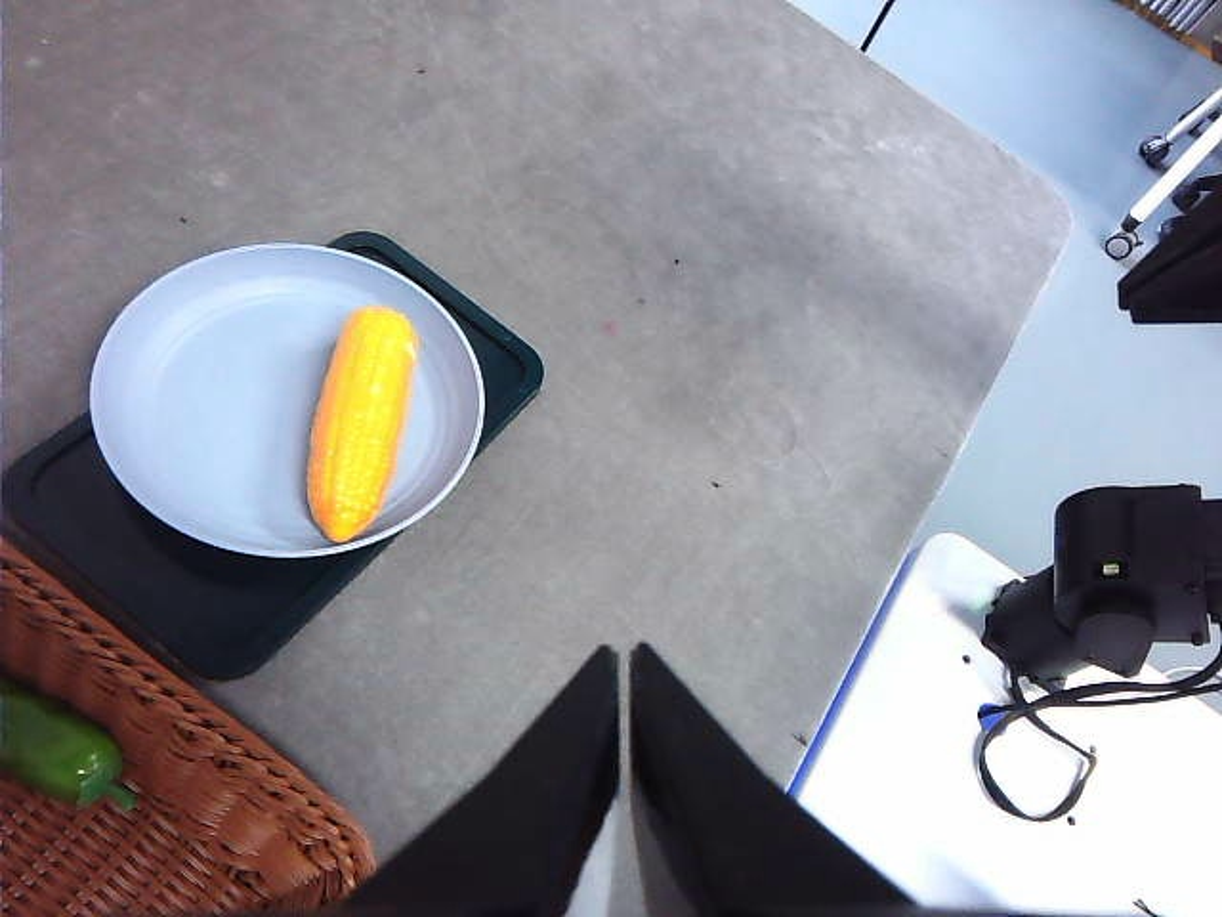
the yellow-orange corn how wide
0.049 m
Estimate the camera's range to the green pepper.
0.353 m
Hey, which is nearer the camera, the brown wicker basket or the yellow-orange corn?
The brown wicker basket
